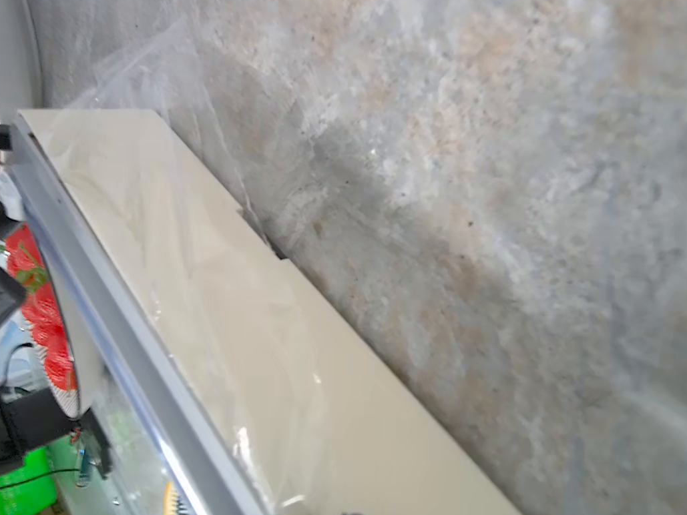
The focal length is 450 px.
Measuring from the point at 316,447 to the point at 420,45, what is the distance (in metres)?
0.09

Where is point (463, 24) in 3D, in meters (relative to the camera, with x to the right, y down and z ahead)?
(0.027, -0.048, 0.105)

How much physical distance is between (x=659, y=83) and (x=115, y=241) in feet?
0.46

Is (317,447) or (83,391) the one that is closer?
(317,447)

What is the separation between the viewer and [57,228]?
15.2 cm

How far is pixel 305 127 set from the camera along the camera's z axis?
0.15 metres

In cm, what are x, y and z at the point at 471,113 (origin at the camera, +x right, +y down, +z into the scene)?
(2.9, -3.1, 10.8)

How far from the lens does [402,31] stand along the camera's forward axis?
0.12 m

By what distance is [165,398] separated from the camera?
0.11 m

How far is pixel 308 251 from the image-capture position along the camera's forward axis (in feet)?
0.53

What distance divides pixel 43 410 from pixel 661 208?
619 millimetres

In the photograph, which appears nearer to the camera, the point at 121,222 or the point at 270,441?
the point at 270,441

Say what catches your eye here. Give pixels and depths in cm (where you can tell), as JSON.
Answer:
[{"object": "box", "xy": [371, 439]}, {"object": "table", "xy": [685, 232], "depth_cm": 8.4}]

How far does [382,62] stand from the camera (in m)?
0.12

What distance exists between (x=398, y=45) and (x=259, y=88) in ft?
0.20

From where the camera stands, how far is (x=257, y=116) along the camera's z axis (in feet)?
0.54

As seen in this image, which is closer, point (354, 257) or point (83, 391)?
point (354, 257)

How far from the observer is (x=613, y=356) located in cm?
9.7
